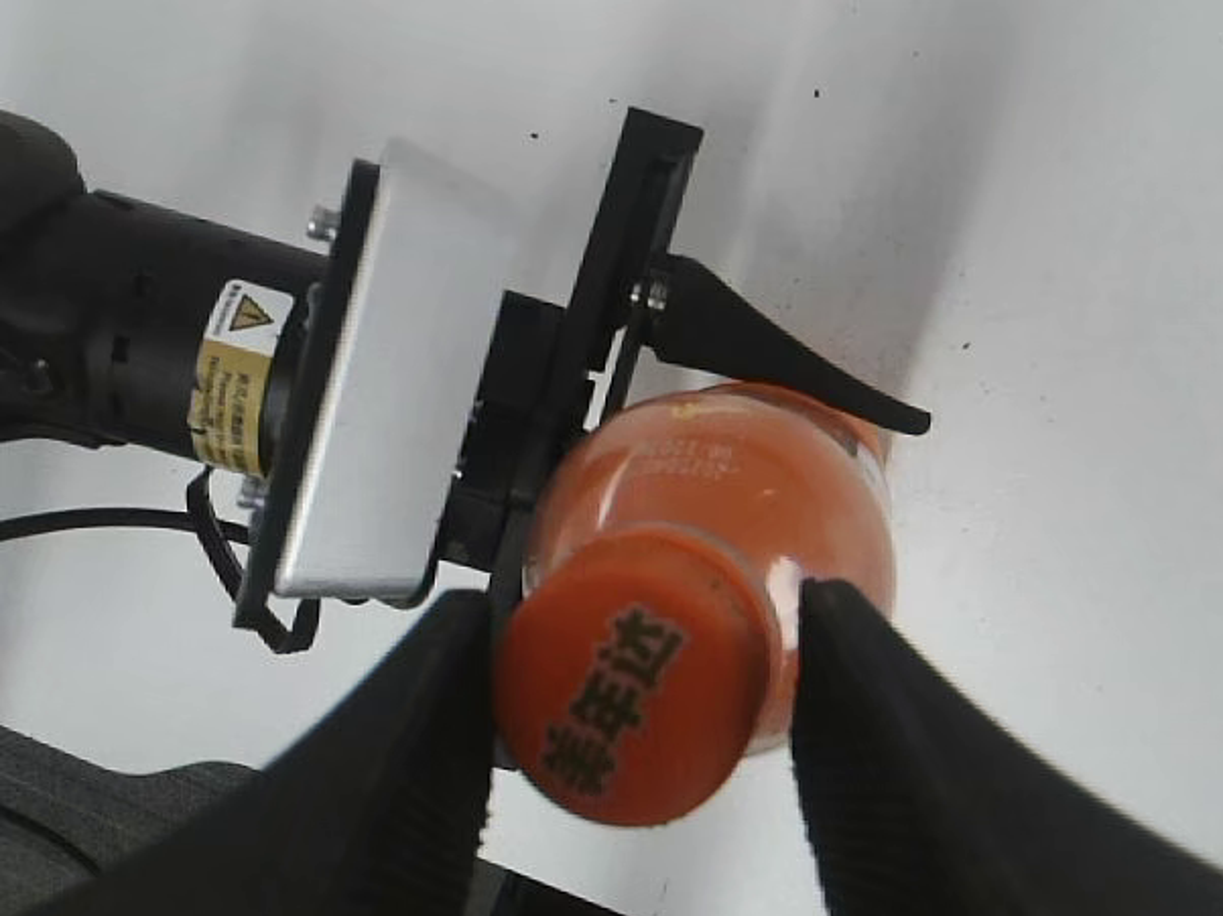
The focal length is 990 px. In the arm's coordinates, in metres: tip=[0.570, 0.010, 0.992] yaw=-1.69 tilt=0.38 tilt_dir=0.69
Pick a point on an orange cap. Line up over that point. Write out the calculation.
Orange cap: pixel (634, 661)
Where the gripper would land: (645, 661)
Gap right in the picture ~ 0.003 m
Gap up in the picture ~ 0.006 m
Picture right, in the arm's axes = (cos(yaw), sin(yaw)) = (cos(-1.69), sin(-1.69)) = (-0.119, -0.993)
Picture up, in the arm's axes = (-sin(yaw), cos(yaw)) = (0.993, -0.119)
Move = gap right * picture right + gap up * picture up = 0.003 * (-0.119, -0.993) + 0.006 * (0.993, -0.119) = (0.006, -0.004) m
Target = tip + move = (0.570, 0.010) + (0.006, -0.004) = (0.576, 0.006) m
Distance to move = sqrt(0.006**2 + (-0.004)**2) = 0.007 m
Lined up before moving (within 0.02 m)? 0.007 < 0.02, so yes
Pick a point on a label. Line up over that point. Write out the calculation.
Label: pixel (250, 313)
Where the gripper would land: (645, 661)
Gap right in the picture ~ -0.107 m
Gap up in the picture ~ 0.039 m
Picture right, in the arm's axes = (cos(yaw), sin(yaw)) = (cos(-1.69), sin(-1.69)) = (-0.119, -0.993)
Picture up, in the arm's axes = (-sin(yaw), cos(yaw)) = (0.993, -0.119)
Move = gap right * picture right + gap up * picture up = -0.107 * (-0.119, -0.993) + 0.039 * (0.993, -0.119) = (0.051, 0.102) m
Target = tip + move = (0.570, 0.010) + (0.051, 0.102) = (0.621, 0.112) m
Distance to move = sqrt(0.051**2 + 0.102**2) = 0.114 m
Lined up before moving (within 0.02 m)? 0.114 >= 0.02, so no
